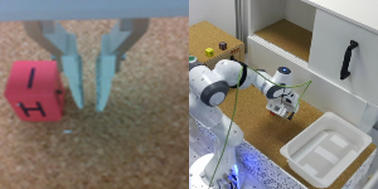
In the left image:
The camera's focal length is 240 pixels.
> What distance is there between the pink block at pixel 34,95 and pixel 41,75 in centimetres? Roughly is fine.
2cm.
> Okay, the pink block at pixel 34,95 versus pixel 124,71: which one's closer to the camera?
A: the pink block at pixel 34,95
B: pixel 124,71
A
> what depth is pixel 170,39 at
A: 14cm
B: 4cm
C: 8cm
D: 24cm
D
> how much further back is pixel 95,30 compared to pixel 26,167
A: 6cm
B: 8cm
B
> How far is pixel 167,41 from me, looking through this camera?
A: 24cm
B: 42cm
A
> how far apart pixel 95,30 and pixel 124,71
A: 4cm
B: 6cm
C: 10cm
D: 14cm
B
